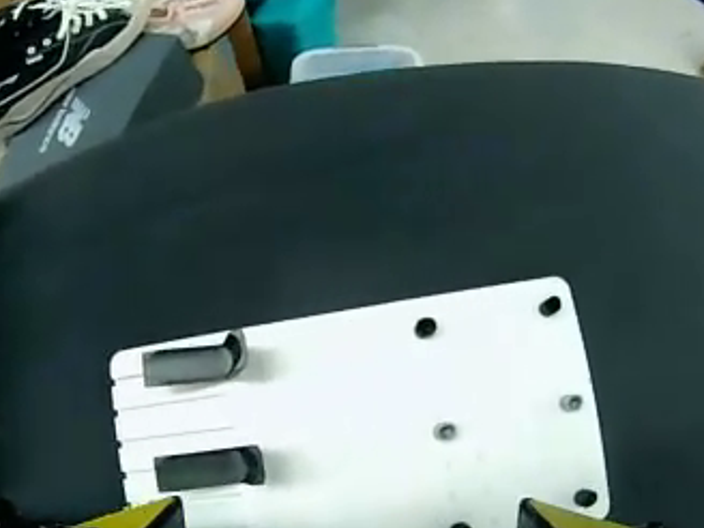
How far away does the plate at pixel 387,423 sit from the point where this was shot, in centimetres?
Its depth is about 24.3 centimetres.

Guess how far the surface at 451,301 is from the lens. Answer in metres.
About 0.266 metres.

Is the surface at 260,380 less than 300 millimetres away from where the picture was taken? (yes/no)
yes

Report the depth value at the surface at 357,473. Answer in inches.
Close to 9.2 inches.

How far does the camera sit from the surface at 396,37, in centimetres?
The surface at 396,37 sits about 136.6 centimetres away.

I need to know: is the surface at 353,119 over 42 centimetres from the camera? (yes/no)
no

